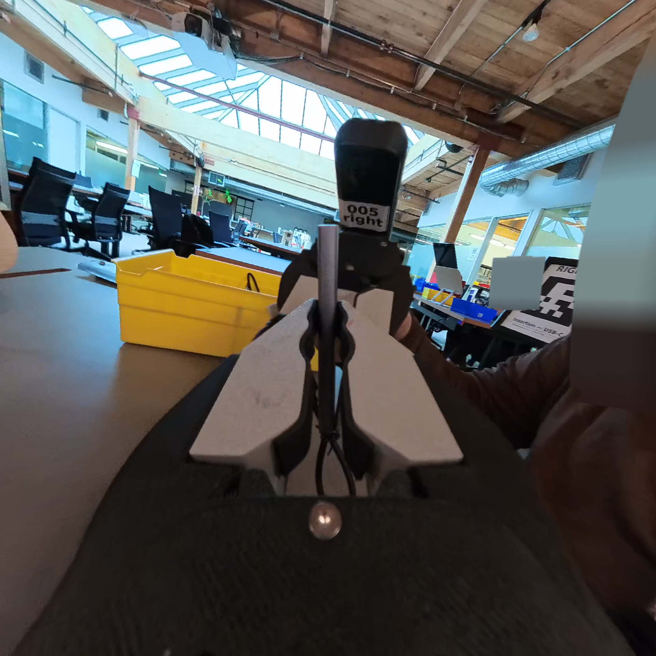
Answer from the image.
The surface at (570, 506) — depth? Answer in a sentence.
It's 0.3 m away.
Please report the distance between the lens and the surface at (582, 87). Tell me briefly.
Somewhere near 3.0 m.
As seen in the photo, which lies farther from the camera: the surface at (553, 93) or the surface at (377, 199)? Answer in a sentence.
My answer is the surface at (553, 93).
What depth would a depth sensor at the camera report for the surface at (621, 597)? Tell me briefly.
0.2 m.
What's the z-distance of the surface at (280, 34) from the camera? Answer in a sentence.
The depth is 3.3 m.
